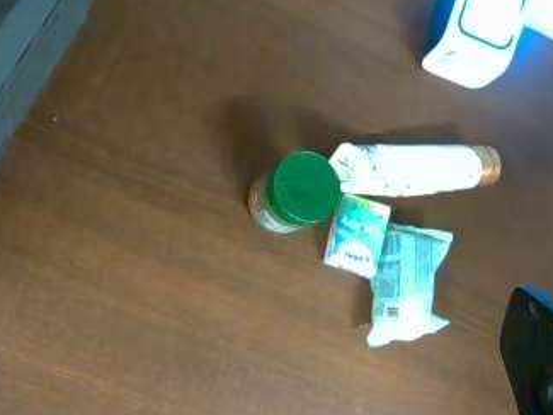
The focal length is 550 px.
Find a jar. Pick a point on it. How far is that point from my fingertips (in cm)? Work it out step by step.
Where the fingertips would meet: pixel (230, 323), depth ≈ 9.5 cm
Jar: pixel (295, 194), depth ≈ 50.1 cm
Forward = object depth - fingertip depth = 50.1 - 9.5 = 40.6 cm
Right of the fingertips ≈ 5.4 cm
Down from the fingertips ≈ 2.7 cm
Distance = √(forward² + right² + down²) = √(40.6² + 5.4² + 2.7²) = 41.0 cm
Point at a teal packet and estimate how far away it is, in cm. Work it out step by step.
Location: (359, 221)
Edges: (348, 271), (366, 199)
Span in pixels = √((366 - 348)² + (271 - 199)²) = 74 px
Actual span ≈ 7.6 cm
Distance = focal length · actual span / span in pixels = 550 · 7.6 / 74 = 56.5 cm
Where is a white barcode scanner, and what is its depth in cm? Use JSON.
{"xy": [477, 24], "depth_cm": 63.9}
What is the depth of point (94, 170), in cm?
54.3
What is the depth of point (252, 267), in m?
0.552
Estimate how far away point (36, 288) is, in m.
0.496
